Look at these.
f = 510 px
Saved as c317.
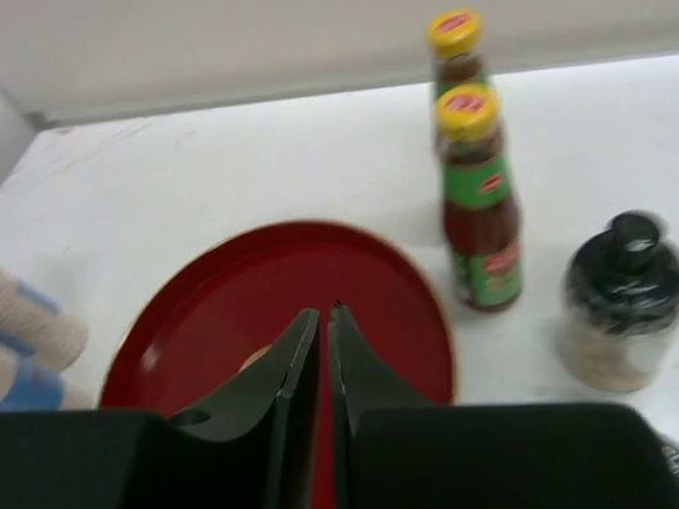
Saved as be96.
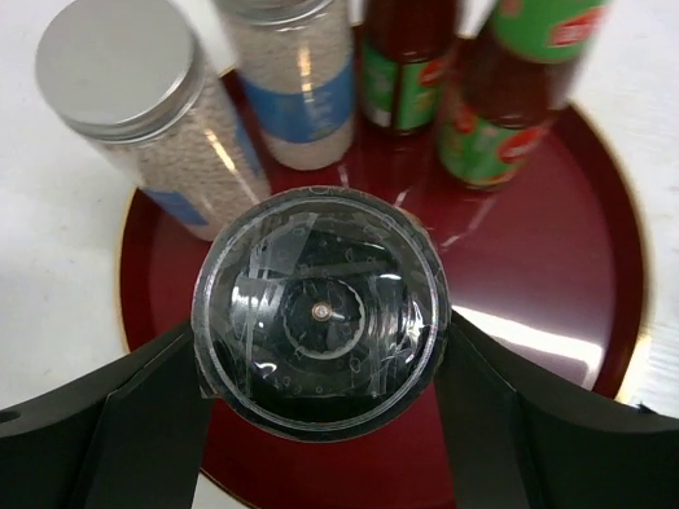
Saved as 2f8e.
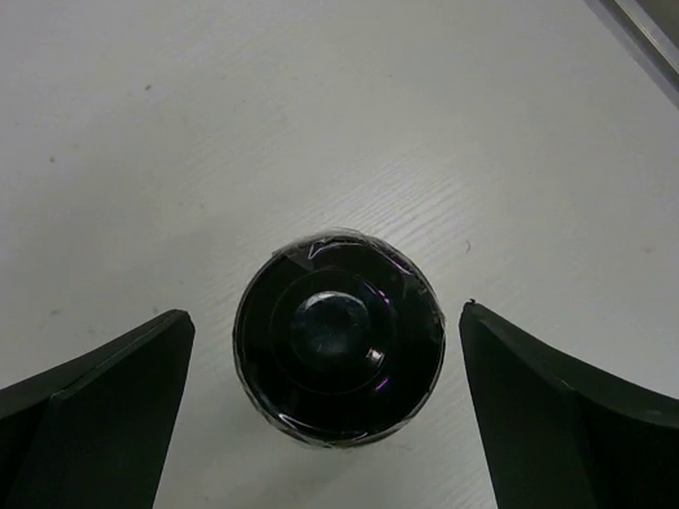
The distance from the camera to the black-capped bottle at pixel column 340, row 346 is 0.13 m.
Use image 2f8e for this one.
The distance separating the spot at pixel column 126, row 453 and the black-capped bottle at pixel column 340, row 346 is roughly 0.05 m.
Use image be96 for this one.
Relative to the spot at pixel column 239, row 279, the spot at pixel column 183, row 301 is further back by 0.19 m.
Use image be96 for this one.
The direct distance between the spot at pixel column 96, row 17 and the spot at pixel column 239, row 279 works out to 0.13 m.
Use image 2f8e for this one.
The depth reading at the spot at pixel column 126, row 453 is 0.11 m.
